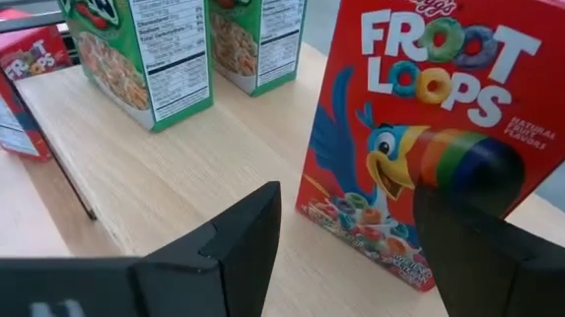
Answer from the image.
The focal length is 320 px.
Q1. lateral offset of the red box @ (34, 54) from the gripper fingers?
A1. I'd say 261 mm left.

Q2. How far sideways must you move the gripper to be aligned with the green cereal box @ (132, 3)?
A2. Roughly 87 mm left.

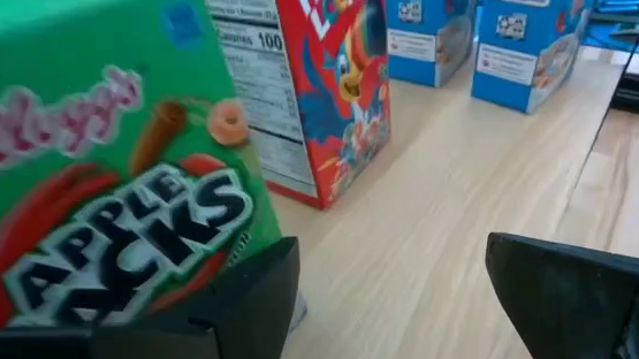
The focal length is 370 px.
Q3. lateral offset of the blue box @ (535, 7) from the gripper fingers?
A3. I'd say 85 mm right.

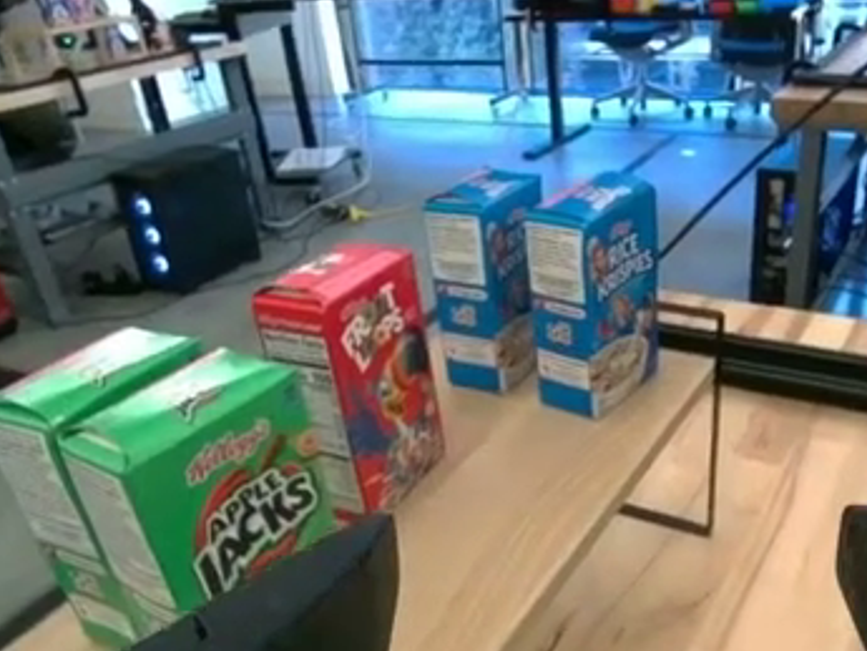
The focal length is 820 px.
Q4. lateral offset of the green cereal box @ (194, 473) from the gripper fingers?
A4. I'd say 127 mm left.

